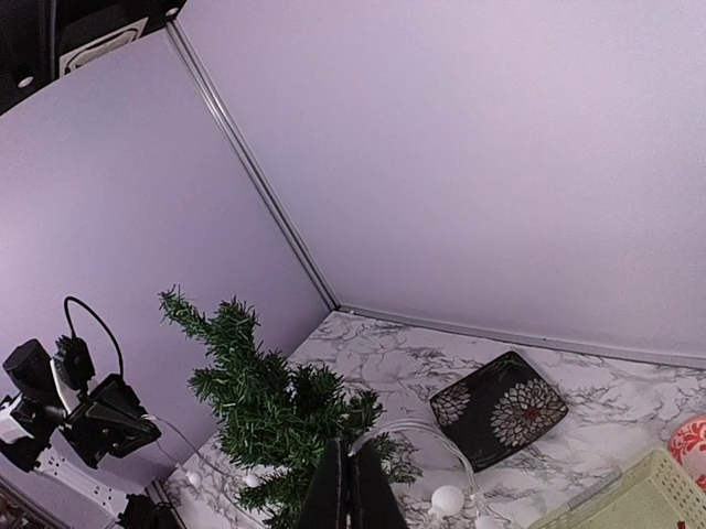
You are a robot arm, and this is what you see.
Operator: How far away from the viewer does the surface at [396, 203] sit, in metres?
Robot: around 0.744 m
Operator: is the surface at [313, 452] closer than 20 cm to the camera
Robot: no
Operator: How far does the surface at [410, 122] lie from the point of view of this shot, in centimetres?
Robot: around 60.0 cm
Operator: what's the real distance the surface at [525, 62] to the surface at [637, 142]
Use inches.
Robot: around 7.1 in
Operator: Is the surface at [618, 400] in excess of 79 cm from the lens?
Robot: no
